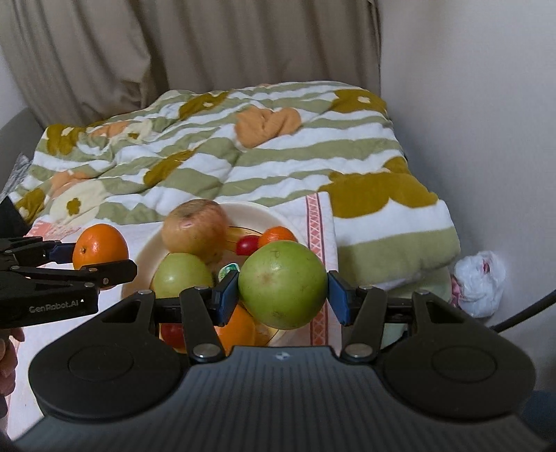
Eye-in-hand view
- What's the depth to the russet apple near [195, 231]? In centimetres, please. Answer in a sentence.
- Seen from the camera, the russet apple near [195, 231] lies at a depth of 23.8 cm.
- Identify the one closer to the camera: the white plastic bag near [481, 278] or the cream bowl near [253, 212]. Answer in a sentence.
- Looking at the white plastic bag near [481, 278] and the cream bowl near [253, 212], the camera sits closer to the cream bowl.
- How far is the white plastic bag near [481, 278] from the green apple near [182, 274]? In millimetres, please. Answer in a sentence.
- A string stretched from the white plastic bag near [481, 278] to the green apple near [182, 274] would measure 615 mm.
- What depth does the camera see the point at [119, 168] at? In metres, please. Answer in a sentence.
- The point at [119, 168] is at a depth of 0.795 m.
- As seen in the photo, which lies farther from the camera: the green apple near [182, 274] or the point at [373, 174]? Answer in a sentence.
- Of the green apple near [182, 274] and the point at [373, 174], the camera is farther from the point at [373, 174].
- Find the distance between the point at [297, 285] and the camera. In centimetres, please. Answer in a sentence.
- The range from the camera to the point at [297, 285] is 11.6 cm.
